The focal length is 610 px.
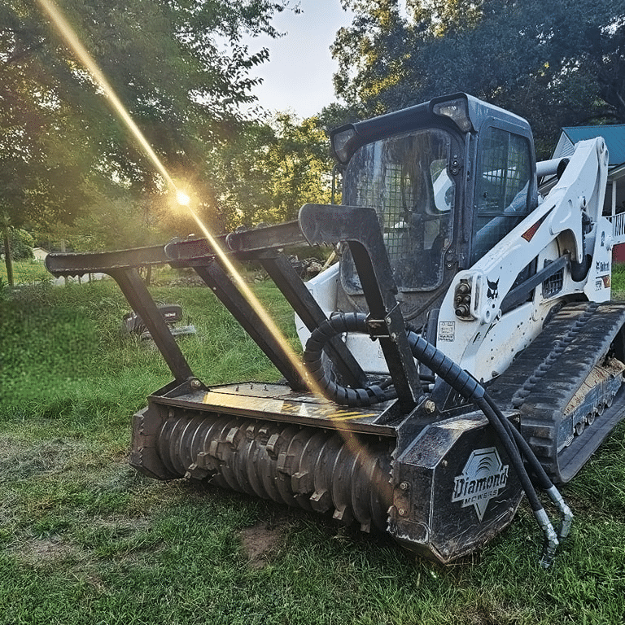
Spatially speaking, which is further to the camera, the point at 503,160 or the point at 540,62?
the point at 540,62

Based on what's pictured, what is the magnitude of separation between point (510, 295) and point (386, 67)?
1881 cm

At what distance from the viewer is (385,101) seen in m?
18.7

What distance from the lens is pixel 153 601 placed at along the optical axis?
2.41 metres

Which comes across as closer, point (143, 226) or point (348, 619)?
point (348, 619)

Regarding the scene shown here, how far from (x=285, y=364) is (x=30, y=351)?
18.7 ft

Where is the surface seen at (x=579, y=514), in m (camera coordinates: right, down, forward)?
(1.32, 0.99, 3.01)

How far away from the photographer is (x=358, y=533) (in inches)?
113

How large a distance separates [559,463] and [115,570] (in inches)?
88.2

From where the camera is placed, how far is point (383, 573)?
8.29ft

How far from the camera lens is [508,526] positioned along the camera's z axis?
9.04ft

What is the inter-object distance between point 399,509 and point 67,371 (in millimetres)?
6114

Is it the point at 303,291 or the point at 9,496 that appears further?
the point at 9,496

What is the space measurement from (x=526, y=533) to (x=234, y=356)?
5.85 meters

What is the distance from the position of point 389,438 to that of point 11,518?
2.14 m

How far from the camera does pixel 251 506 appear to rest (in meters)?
3.25

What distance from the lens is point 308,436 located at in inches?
113

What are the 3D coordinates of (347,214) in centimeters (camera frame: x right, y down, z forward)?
(12, -35, 215)

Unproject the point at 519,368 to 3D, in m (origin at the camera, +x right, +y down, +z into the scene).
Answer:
(1.16, 0.31, 3.44)

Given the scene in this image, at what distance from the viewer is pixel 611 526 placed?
281 centimetres

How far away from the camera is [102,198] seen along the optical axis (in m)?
12.5

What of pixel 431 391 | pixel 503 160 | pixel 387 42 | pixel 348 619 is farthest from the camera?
pixel 387 42

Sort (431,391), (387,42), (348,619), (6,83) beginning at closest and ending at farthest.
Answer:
(348,619)
(431,391)
(6,83)
(387,42)
